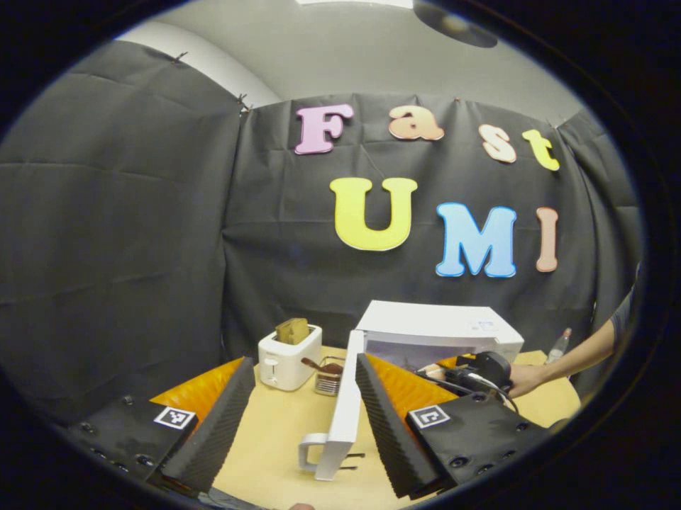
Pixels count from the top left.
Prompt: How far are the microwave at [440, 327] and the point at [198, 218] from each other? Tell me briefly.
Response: Approximately 94.0 centimeters.

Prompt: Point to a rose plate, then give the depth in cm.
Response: I can't spot any rose plate.

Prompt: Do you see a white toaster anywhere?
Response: yes

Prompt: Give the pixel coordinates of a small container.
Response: [326, 382]

